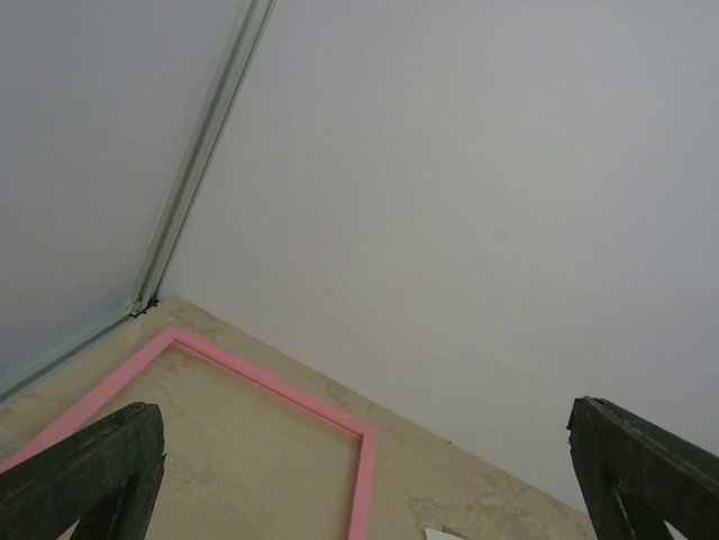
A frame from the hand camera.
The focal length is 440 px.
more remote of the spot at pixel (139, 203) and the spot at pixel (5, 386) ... The spot at pixel (139, 203)
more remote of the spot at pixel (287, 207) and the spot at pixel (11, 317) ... The spot at pixel (287, 207)
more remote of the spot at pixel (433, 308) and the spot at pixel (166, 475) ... The spot at pixel (433, 308)
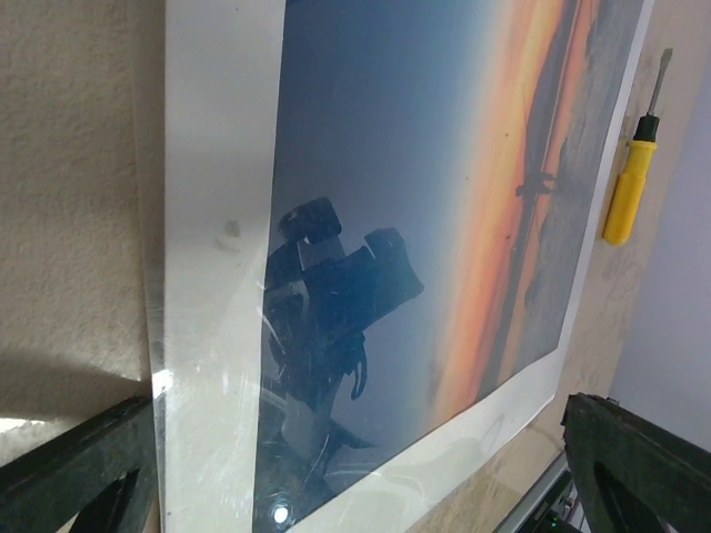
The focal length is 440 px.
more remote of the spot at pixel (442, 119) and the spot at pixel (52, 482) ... The spot at pixel (442, 119)
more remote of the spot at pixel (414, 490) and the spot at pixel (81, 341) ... The spot at pixel (414, 490)
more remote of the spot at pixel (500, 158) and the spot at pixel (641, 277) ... The spot at pixel (641, 277)
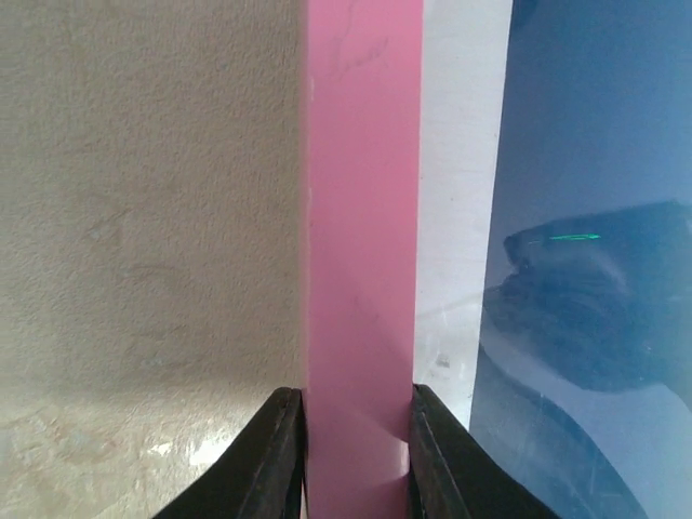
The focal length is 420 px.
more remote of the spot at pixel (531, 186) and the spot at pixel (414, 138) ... The spot at pixel (531, 186)
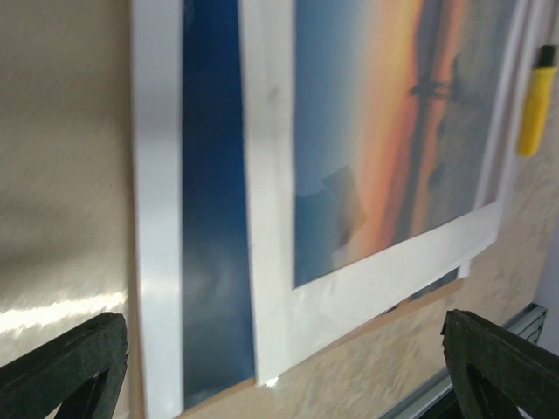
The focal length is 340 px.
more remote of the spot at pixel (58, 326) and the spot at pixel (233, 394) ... The spot at pixel (233, 394)
